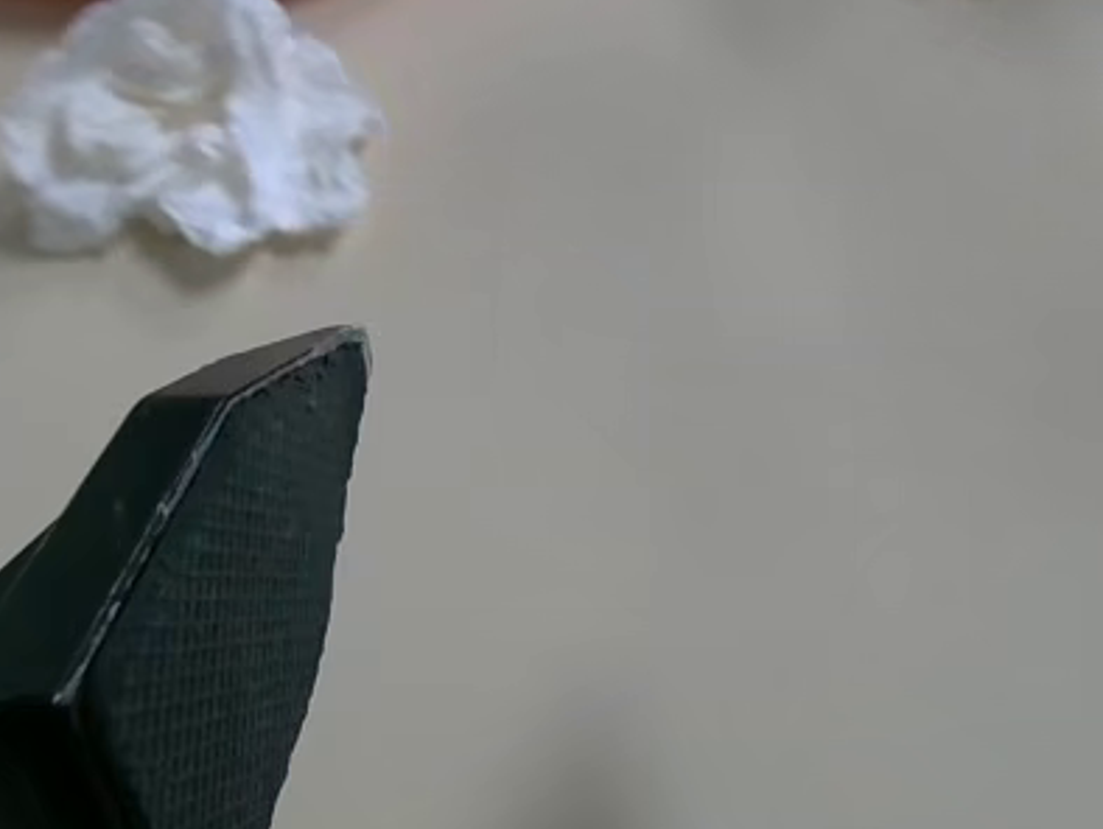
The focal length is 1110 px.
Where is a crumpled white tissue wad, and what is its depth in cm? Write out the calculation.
Location: (191, 107)
Edge pixels: (12, 101), (376, 113)
Size in the image = sqrt((376 - 12)**2 + (113 - 101)**2) = 364 px
Physical size ~ 7.1 cm
Depth = focal length * physical size / size in the image = 1110 * 7.1 / 364 = 21.7 cm
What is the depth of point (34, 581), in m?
0.060
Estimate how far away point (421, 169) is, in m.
0.237
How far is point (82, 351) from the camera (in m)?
0.201
